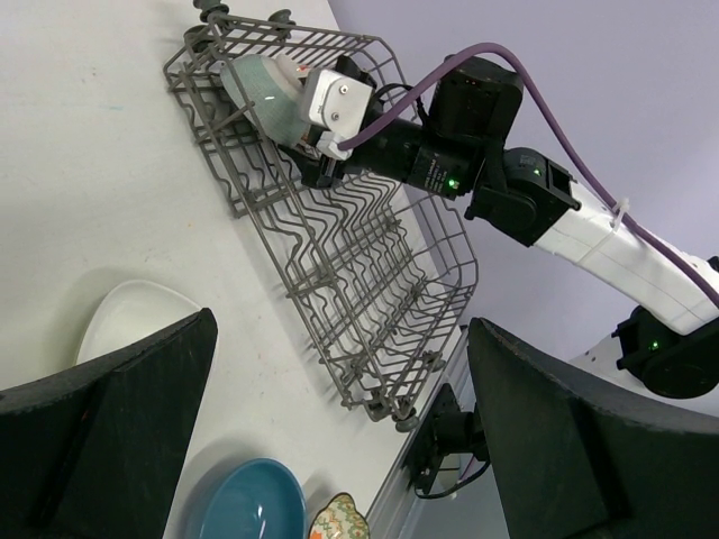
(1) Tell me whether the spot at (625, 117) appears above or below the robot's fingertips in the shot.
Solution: The spot at (625, 117) appears above the robot's fingertips in the shot.
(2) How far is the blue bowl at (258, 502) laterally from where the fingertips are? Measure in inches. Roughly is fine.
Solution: 3 in left, roughly.
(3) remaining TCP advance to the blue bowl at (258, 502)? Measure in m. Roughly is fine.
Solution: Around 0.01 m forward.
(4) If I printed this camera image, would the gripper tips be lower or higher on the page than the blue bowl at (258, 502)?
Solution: In the camera image, the gripper tips appear higher than the blue bowl at (258, 502).
